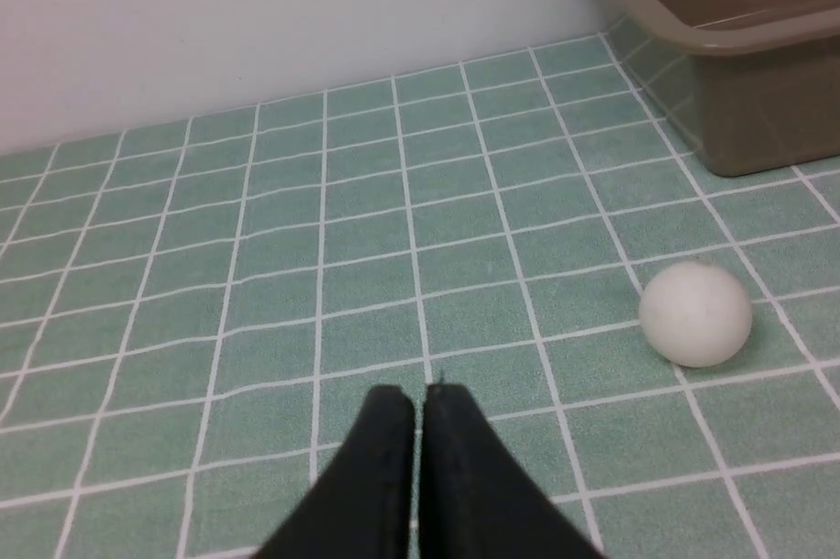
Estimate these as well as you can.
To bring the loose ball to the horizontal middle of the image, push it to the left.
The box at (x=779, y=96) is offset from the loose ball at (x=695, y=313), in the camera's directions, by 6.0 cm right, 9.0 cm up and 6.5 cm forward.
